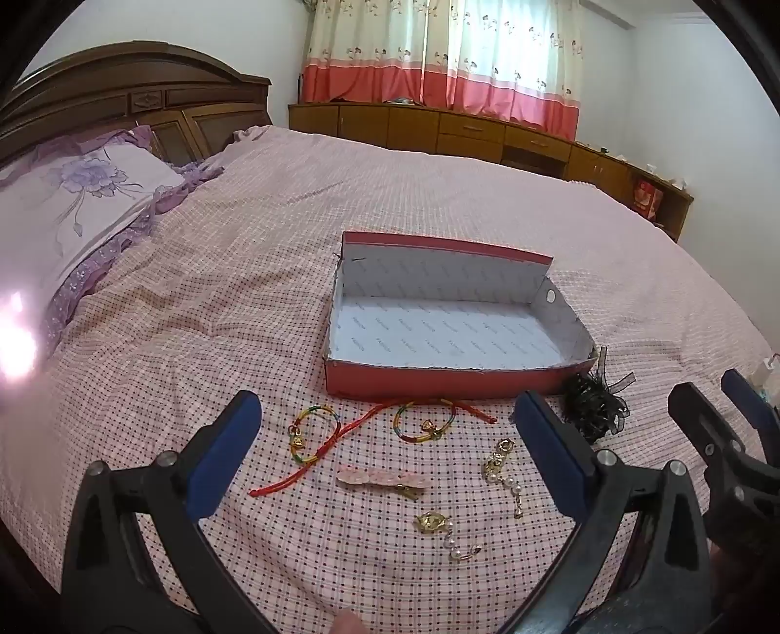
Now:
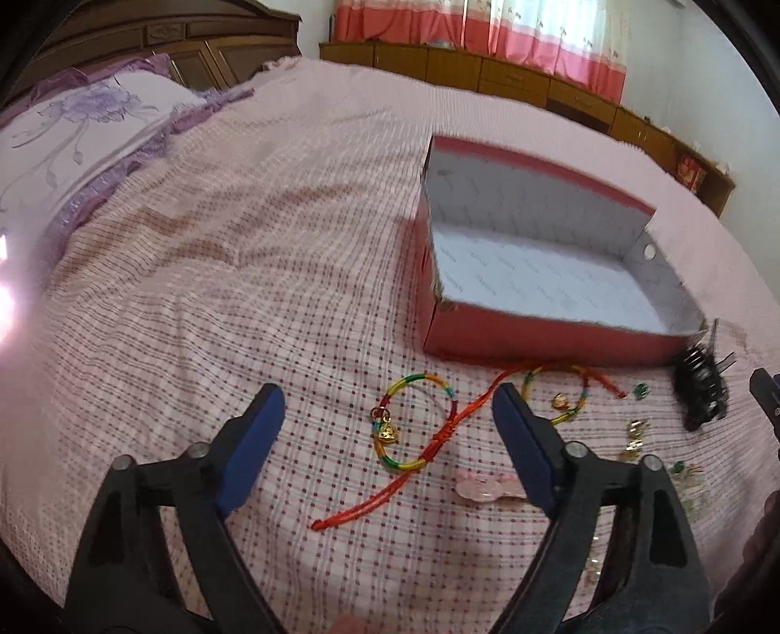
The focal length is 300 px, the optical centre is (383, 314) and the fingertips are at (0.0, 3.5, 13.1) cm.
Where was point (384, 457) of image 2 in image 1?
[296, 456]
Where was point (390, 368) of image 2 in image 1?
[302, 403]
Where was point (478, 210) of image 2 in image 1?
[389, 284]
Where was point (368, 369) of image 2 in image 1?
[288, 403]
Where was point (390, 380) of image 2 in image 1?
[301, 410]
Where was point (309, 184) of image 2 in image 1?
[261, 271]
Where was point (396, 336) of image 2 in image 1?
[309, 383]
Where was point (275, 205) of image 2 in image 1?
[236, 289]
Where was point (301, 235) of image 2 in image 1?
[254, 313]
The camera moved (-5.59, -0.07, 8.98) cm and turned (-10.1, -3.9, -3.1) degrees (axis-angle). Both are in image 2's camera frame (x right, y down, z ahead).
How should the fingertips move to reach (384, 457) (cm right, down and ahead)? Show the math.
In image 1: (296, 456)
Lens distortion: too large to triangulate
Estimated depth ~ 12.4 cm
Right of the camera ~ 0.1 cm
Down from the camera ~ 6.4 cm
Offset = (right, down, depth) - fingertips = (0.1, 6.4, 12.4) - (0.0, 3.5, 13.1) = (0.1, 2.9, -0.7) cm
Between the fingers? no
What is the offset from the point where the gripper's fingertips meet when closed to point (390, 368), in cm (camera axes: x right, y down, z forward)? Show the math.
In image 1: (302, 403)
Lens distortion: too large to triangulate
Estimated depth ~ 15.3 cm
Right of the camera = (x - centre x) * depth / focal length = (390 - 383) * 15.3 / 300 = 0.4 cm
Down from the camera = (y - centre y) * depth / focal length = (368 - 314) * 15.3 / 300 = 2.8 cm
Offset = (right, down, depth) - fingertips = (0.4, 2.8, 15.3) - (0.0, 3.5, 13.1) = (0.4, -0.7, 2.2) cm
Between the fingers? no
